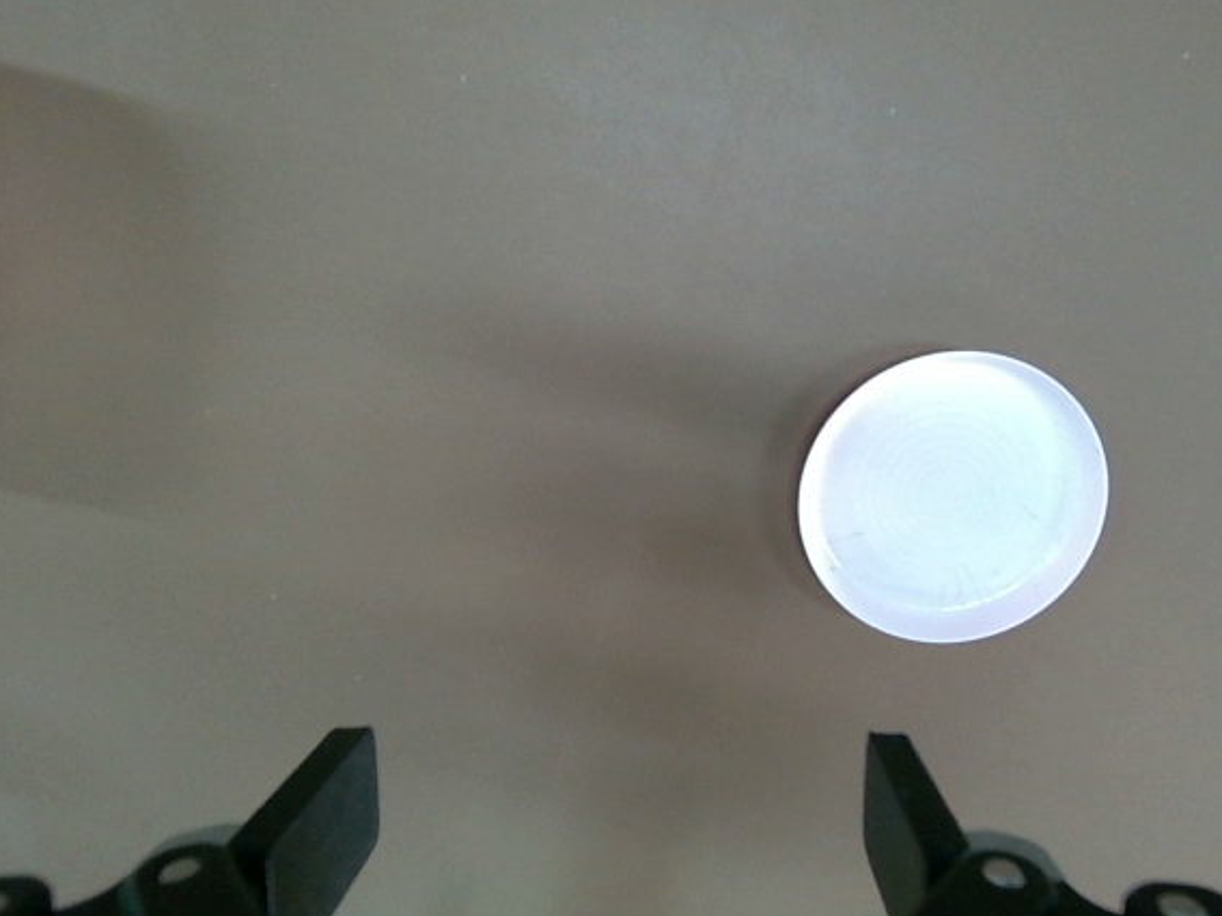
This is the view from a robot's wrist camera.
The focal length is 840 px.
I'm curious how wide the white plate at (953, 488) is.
approximately 187 mm

